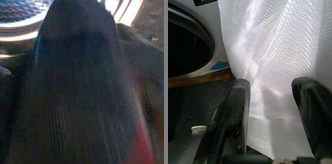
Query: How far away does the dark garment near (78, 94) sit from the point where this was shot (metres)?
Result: 0.079
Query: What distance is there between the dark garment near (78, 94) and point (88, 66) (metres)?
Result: 0.012
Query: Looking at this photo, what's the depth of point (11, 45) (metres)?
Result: 0.482
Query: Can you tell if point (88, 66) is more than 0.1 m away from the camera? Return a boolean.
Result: false
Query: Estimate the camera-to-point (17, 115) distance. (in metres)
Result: 0.084
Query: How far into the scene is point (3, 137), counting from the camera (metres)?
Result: 0.080
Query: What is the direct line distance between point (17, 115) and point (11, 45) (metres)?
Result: 0.426
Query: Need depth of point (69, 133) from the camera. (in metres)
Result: 0.074
